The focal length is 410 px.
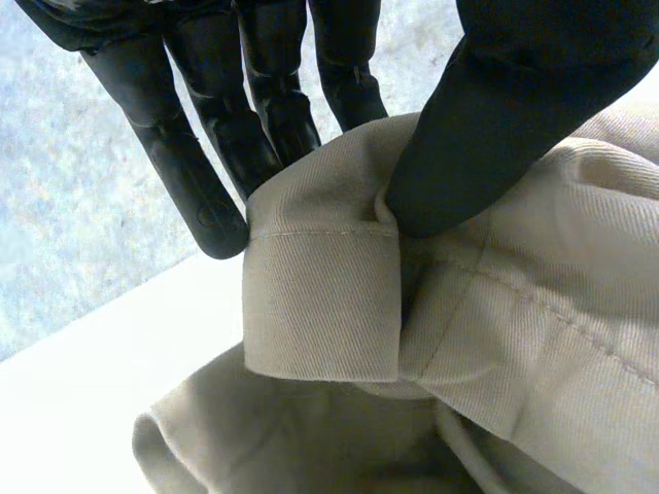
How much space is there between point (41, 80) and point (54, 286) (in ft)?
0.949

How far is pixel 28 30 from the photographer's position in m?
0.515

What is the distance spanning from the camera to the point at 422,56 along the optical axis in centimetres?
74.6

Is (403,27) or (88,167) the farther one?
(403,27)

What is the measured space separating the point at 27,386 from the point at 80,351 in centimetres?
6.7

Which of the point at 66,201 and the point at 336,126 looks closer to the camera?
the point at 66,201

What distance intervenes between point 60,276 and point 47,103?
246mm

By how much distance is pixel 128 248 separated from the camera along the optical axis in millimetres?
627

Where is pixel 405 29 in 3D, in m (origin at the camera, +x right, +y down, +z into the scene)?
(0.134, -0.397, 0.719)

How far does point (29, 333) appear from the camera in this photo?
0.601 m

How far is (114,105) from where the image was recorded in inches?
22.55

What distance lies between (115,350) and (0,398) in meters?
0.160

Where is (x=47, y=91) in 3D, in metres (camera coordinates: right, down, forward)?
(-0.380, -0.214, 0.538)

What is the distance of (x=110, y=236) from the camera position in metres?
0.613

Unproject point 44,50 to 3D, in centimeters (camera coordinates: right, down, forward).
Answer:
(-37.5, -26.2, 52.5)

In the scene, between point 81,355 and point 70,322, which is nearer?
point 81,355

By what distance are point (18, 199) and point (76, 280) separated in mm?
137

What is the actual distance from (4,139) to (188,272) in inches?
11.58

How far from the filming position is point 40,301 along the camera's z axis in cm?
59.6

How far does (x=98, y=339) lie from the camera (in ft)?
1.722

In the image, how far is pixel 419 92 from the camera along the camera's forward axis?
76.3 cm
